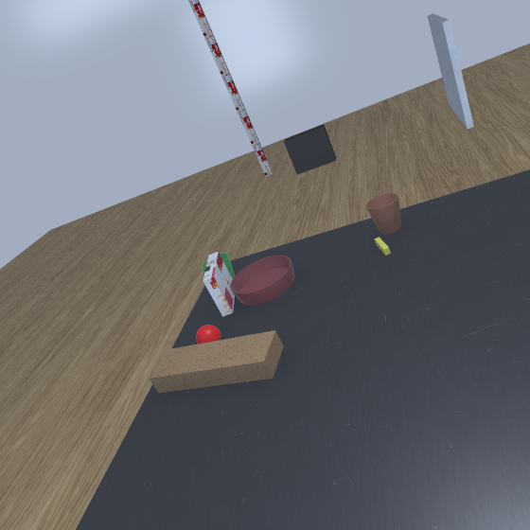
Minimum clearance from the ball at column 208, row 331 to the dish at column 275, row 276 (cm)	9
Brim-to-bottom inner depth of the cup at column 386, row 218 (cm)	6
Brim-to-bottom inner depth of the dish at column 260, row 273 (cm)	3
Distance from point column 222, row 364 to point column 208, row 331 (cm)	11
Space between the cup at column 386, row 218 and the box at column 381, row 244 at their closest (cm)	3
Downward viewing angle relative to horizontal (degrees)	24
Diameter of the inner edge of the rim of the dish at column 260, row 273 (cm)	13
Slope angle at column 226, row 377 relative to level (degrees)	90
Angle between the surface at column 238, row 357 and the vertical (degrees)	90
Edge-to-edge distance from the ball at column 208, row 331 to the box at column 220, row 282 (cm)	7
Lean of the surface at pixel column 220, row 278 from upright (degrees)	1
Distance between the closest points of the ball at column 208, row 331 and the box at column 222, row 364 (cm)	1
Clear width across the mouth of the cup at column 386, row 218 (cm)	6
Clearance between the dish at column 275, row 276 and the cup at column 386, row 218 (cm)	18
